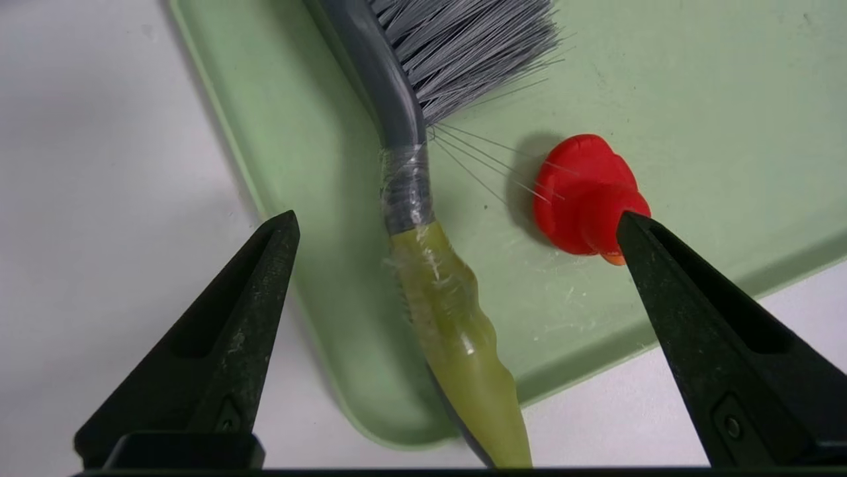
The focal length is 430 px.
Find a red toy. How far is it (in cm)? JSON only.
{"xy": [585, 195], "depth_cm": 16.7}
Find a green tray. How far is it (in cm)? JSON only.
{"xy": [662, 99], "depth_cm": 19.7}
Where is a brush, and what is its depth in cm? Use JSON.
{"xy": [423, 166], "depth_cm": 15.0}
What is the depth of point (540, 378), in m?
0.195
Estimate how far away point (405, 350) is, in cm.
18.7
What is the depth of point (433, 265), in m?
0.146
